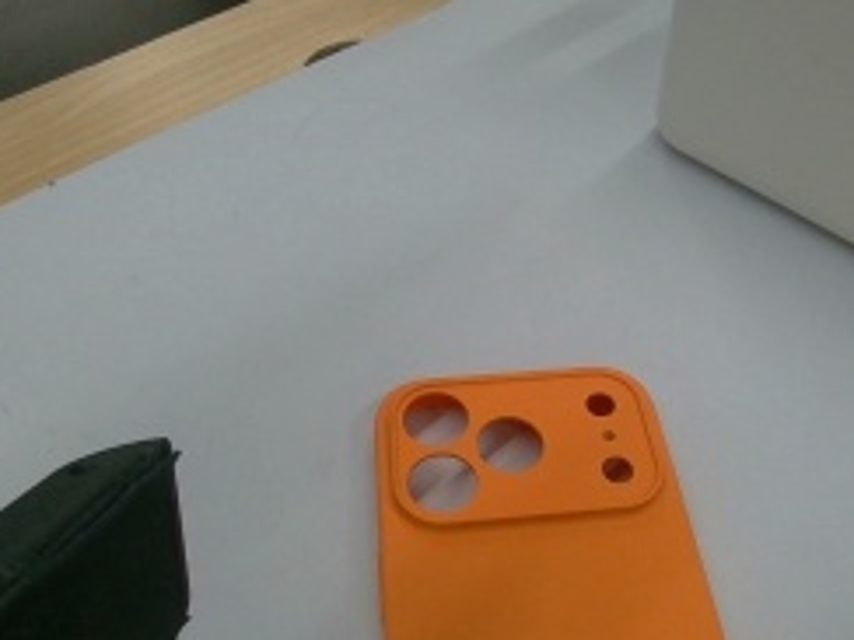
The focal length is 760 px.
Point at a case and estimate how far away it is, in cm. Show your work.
Position in the image: (554, 631)
Edge pixels: (381, 620), (713, 601)
Size in pixels = sqrt((713 - 381)**2 + (620 - 601)**2) = 333 px
True size ~ 7.6 cm
Depth = focal length * true size / size in pixels = 760 * 7.6 / 333 = 17.3 cm
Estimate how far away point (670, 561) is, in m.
0.179
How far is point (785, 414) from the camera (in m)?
0.216
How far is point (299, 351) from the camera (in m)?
0.226
